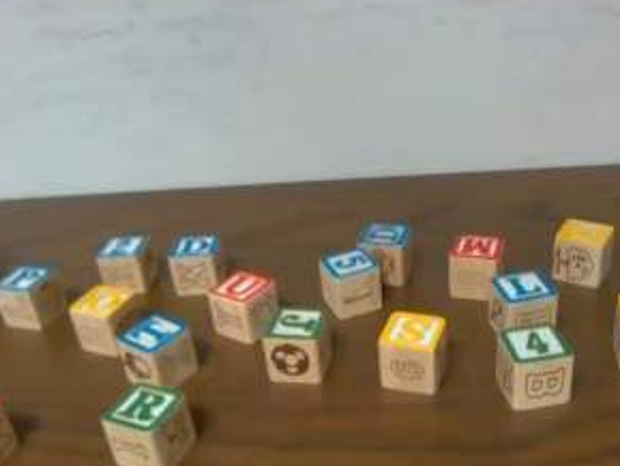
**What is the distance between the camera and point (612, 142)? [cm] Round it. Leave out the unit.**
59

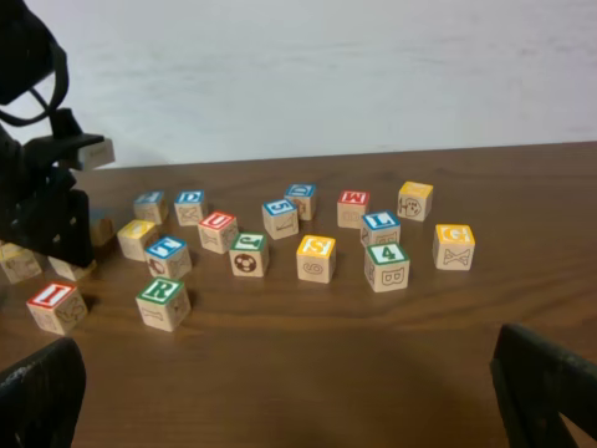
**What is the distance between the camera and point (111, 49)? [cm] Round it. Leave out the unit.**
54

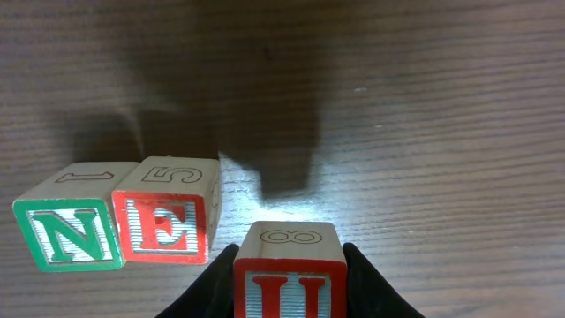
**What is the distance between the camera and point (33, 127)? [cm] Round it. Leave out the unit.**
11

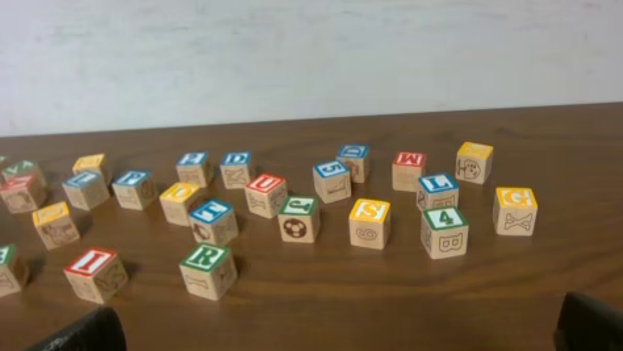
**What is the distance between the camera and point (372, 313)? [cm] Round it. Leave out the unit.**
30

